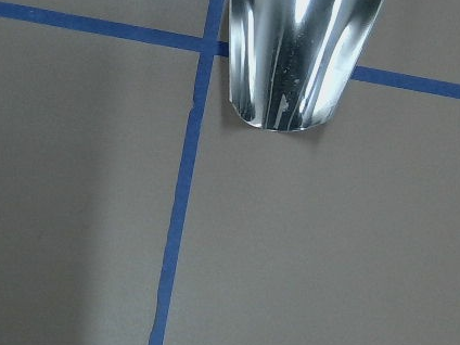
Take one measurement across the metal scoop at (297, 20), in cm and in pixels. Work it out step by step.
Physical size ≈ 9.0 cm
Edges: (229, 20), (374, 20)
Apparent size = 374 - 229 = 145 px
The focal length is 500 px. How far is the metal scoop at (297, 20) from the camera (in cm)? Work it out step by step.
Depth = focal length · physical size / apparent size = 500 · 9.0 / 145 = 31.0 cm
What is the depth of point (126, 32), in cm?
34.3
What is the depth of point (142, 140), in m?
0.347
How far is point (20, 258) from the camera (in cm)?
34.8
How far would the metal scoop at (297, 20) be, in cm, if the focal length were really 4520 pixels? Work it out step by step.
Depth = focal length · physical size / apparent size = 4520 · 9.0 / 145 = 280.6 cm
